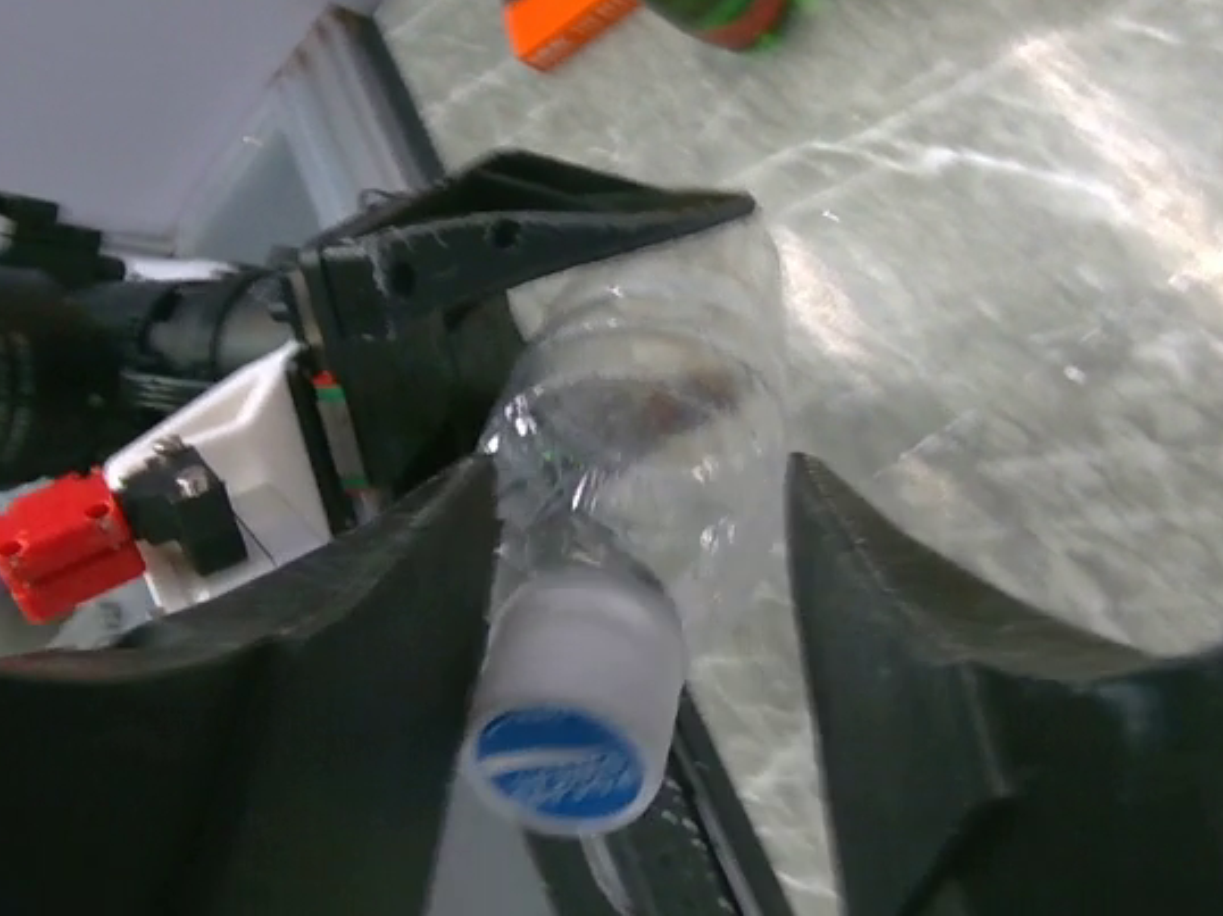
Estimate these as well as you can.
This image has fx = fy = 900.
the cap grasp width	0.03 metres
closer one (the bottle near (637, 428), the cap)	The cap
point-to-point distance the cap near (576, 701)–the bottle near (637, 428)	0.06 metres
